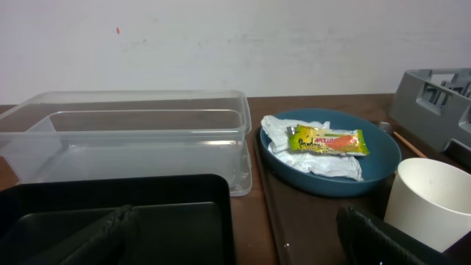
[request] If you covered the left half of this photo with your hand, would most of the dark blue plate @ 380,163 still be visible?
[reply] yes
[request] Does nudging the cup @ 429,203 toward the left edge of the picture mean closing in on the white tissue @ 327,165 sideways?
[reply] yes
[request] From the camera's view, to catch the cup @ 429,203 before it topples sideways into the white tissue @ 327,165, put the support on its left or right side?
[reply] left
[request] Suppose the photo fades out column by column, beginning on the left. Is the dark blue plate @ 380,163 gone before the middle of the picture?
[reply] no
